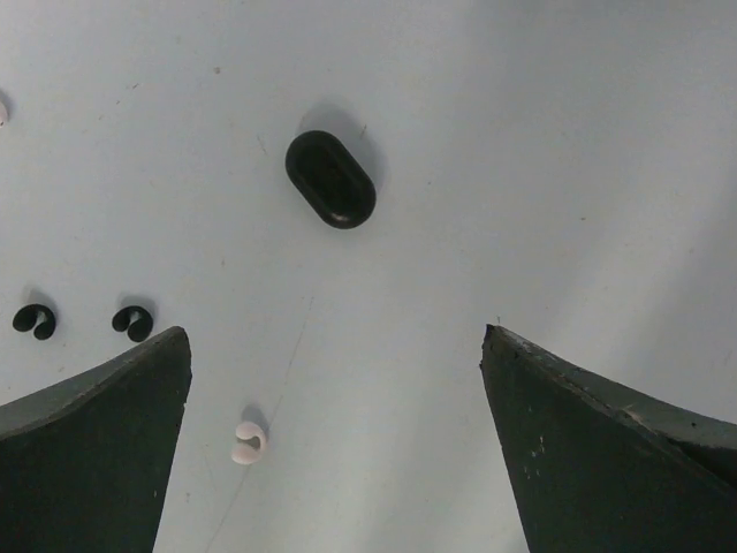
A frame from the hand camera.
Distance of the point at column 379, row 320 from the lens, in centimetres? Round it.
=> 33 cm
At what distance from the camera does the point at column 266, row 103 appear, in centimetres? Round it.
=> 32 cm
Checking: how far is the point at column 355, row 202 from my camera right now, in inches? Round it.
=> 12 in
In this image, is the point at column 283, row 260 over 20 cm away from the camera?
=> Yep
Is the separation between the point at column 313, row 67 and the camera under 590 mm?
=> Yep
